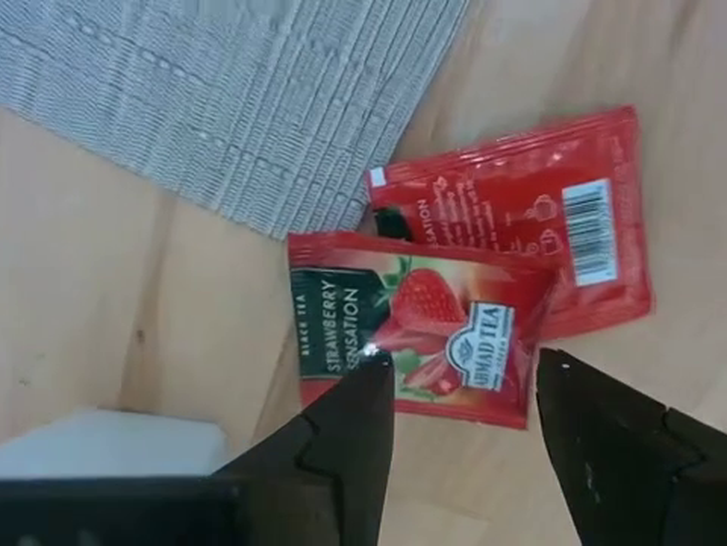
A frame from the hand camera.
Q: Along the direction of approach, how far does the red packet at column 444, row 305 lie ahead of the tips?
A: Approx. 1.2 inches
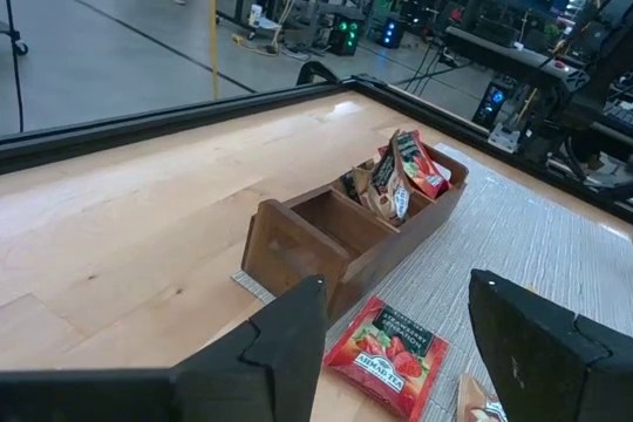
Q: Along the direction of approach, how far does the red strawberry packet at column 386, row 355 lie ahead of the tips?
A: Approx. 4.2 inches
